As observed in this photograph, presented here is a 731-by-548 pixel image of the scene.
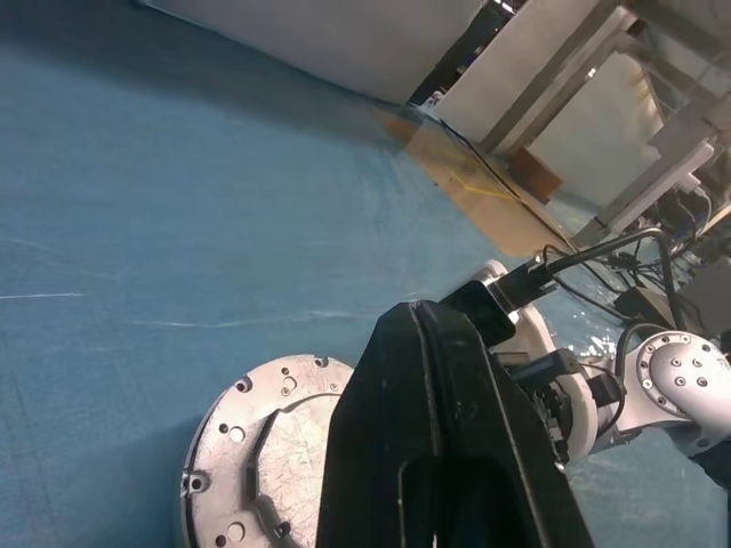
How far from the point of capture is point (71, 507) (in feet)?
0.49

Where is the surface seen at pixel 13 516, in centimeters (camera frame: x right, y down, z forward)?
(-11.2, 7.5, 14.0)

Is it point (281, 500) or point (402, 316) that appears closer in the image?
point (402, 316)

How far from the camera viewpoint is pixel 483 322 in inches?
10.05

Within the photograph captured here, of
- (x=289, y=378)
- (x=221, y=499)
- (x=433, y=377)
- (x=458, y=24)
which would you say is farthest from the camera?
(x=458, y=24)

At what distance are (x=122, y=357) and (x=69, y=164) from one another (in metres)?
0.14

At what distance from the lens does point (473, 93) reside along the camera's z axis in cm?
95.0

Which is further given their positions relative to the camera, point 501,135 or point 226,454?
point 501,135

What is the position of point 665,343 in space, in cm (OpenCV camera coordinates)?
(18.0, 4.0, 27.2)

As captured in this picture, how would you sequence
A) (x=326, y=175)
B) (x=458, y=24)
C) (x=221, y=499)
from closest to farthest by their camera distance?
1. (x=221, y=499)
2. (x=326, y=175)
3. (x=458, y=24)

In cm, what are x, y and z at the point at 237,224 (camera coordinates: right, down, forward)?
(-9.4, -3.8, 31.9)

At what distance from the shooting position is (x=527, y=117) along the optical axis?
1054 millimetres

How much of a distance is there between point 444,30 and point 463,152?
248mm

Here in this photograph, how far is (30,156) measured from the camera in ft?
0.83

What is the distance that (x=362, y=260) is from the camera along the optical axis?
15.14 inches

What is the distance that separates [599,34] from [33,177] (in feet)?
3.60

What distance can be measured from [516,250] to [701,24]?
1.765ft

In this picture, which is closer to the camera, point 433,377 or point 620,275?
point 433,377

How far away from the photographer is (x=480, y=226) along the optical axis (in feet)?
2.15

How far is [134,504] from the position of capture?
0.529ft

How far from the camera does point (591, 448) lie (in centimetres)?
23.0

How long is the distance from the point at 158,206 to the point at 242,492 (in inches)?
7.78

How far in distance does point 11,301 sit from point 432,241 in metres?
0.39
